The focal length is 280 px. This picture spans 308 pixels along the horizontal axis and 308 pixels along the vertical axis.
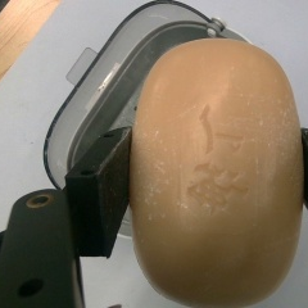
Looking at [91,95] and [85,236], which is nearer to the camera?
[85,236]

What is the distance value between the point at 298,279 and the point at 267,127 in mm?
131

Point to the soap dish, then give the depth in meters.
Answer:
[79, 108], 0.170 meters

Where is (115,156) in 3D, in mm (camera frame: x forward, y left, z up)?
(87, 11, -1)

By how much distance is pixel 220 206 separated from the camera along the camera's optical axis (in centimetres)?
7.8

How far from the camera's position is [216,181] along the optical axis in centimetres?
7.9

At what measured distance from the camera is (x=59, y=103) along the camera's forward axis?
22.3cm

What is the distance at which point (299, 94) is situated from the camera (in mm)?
177

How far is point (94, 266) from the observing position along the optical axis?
0.20 m

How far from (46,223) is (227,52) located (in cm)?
7.6

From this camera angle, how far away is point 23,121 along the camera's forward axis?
0.23 m

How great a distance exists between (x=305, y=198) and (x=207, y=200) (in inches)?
1.53

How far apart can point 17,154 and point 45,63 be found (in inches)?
2.89

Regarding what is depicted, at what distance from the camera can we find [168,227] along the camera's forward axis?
8.3 cm

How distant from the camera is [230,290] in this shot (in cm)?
8.1

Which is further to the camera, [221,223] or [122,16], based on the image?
[122,16]

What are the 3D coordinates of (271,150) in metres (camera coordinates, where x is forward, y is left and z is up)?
(0.081, -0.036, 0.001)

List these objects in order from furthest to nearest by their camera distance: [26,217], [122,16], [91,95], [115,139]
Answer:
[122,16] → [91,95] → [115,139] → [26,217]
